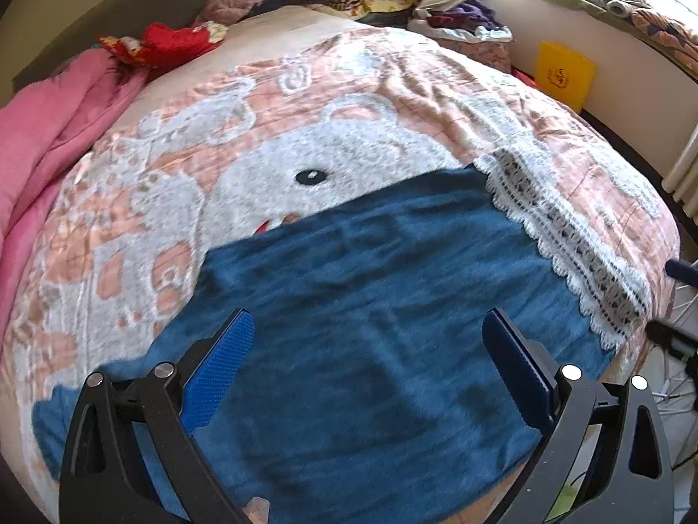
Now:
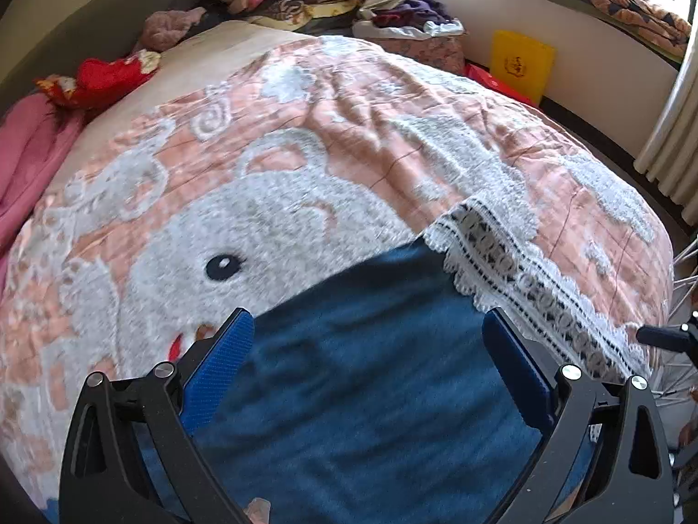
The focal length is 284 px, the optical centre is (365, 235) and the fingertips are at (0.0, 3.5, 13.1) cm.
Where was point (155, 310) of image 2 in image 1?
[244, 203]
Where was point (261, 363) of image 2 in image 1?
[348, 230]
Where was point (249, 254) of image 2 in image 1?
[335, 170]
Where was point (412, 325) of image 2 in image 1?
[463, 218]
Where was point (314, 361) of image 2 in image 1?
[391, 229]
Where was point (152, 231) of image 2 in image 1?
[242, 152]
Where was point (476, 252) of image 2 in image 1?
[510, 182]
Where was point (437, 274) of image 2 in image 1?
[481, 190]
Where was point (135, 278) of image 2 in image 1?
[224, 182]
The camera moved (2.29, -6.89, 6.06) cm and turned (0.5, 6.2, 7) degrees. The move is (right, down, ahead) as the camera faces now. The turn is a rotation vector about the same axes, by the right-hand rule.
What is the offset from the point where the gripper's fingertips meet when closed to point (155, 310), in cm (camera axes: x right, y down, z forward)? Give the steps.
In image 1: (244, 203)
Lens distortion: too large to triangulate
Estimated depth ≈ 17.0 cm
Right of the camera ≈ -16.3 cm
Down from the camera ≈ 5.8 cm
Offset = (right, down, depth) - fingertips = (-16.3, 5.8, 17.0) - (0.0, 3.5, 13.1) = (-16.3, 2.3, 3.9) cm
If I closed now, would that point be between the fingertips? no
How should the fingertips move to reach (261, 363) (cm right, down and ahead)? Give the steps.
In image 1: (348, 230)
Lens distortion: too large to triangulate
Estimated depth ≈ 13.6 cm
Right of the camera ≈ -5.7 cm
Down from the camera ≈ 7.0 cm
Offset = (right, down, depth) - fingertips = (-5.7, 7.0, 13.6) - (0.0, 3.5, 13.1) = (-5.7, 3.5, 0.5) cm
If I closed now, would that point be between the fingertips? no
